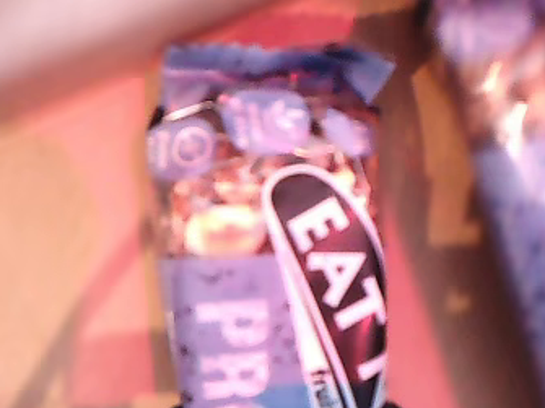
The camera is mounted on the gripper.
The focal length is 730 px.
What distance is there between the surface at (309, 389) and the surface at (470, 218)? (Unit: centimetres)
About 5.0 cm
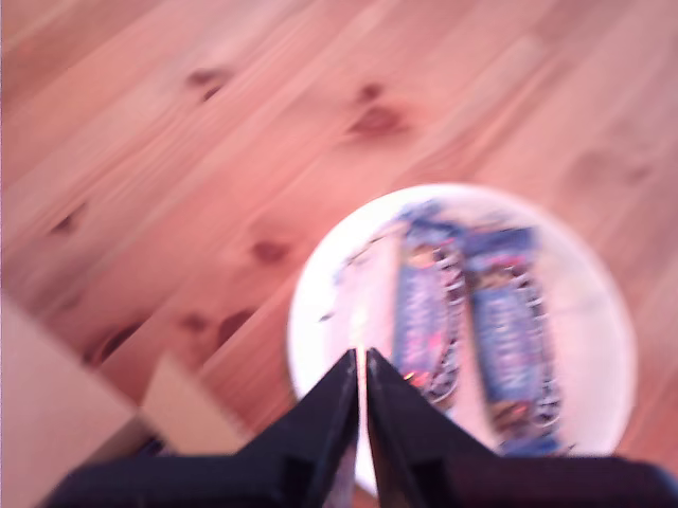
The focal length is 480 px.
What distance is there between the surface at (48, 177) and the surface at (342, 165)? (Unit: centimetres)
About 20.6 cm
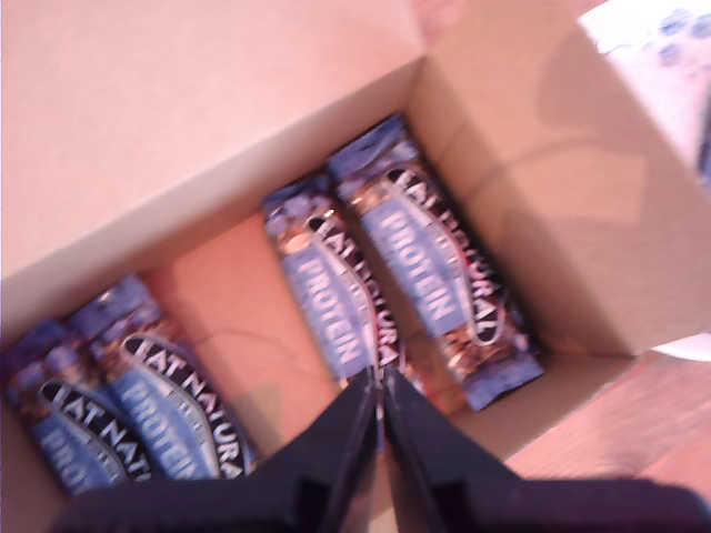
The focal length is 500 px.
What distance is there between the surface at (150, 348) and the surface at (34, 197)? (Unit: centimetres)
About 9.3 cm
